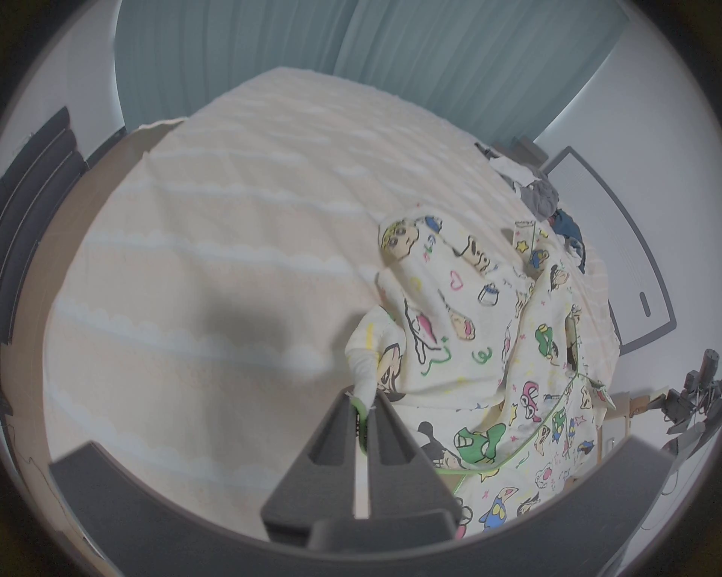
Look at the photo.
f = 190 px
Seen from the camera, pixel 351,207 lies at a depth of 201 millimetres.
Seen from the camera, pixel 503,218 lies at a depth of 354 millimetres.
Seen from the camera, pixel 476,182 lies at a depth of 397 millimetres.
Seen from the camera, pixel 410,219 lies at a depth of 179 millimetres.
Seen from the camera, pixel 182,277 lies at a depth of 115 millimetres.
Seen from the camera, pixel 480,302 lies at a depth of 182 millimetres.
